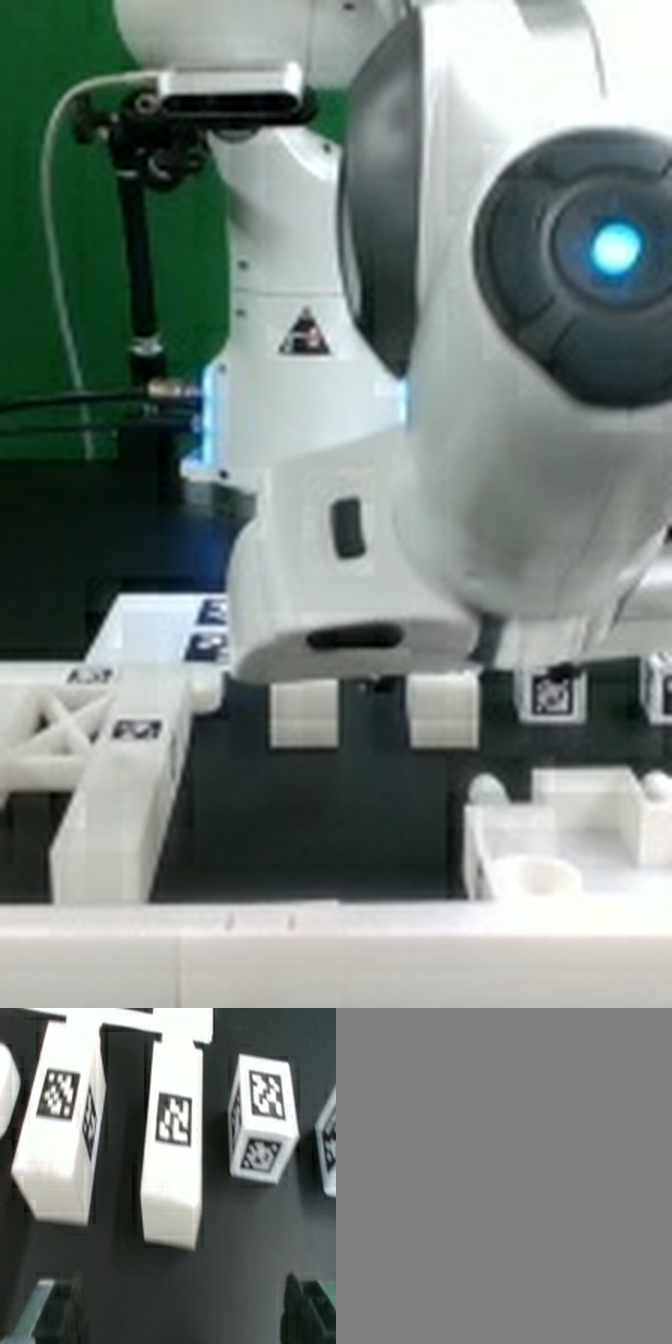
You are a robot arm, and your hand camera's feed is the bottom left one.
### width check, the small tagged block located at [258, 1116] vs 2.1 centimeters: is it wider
yep

